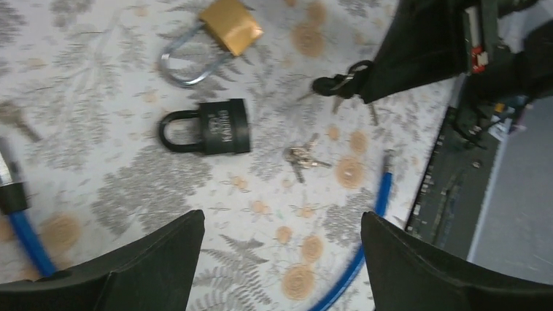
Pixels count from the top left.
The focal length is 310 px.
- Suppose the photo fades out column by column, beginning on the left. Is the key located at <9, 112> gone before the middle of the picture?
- Yes
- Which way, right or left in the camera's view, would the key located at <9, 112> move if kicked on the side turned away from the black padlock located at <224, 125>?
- Right
